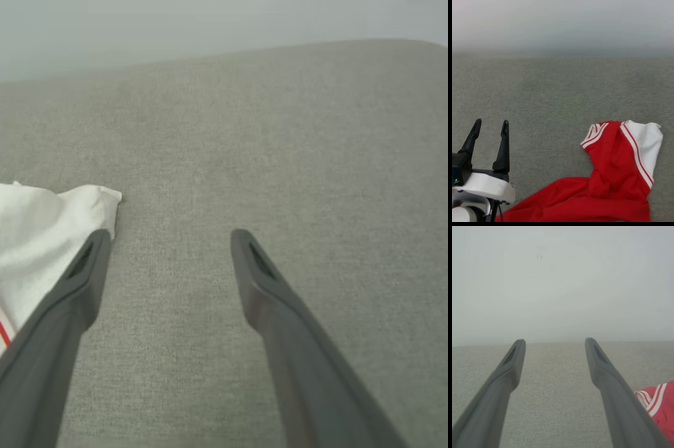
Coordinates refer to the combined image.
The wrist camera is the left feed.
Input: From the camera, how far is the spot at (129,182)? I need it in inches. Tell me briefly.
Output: Measured from the camera, the spot at (129,182) is 9.8 inches away.
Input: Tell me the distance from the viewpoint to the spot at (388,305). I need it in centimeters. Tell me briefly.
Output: The depth of the spot at (388,305) is 20.9 centimeters.
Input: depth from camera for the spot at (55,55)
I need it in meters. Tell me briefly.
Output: The z-distance from the camera to the spot at (55,55) is 0.501 meters.
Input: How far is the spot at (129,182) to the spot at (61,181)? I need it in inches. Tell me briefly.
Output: Going straight from the spot at (129,182) to the spot at (61,181) covers 2.5 inches.
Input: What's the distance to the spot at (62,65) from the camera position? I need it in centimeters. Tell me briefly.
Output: The z-distance from the camera to the spot at (62,65) is 51.7 centimeters.
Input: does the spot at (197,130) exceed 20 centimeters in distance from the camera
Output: Yes.
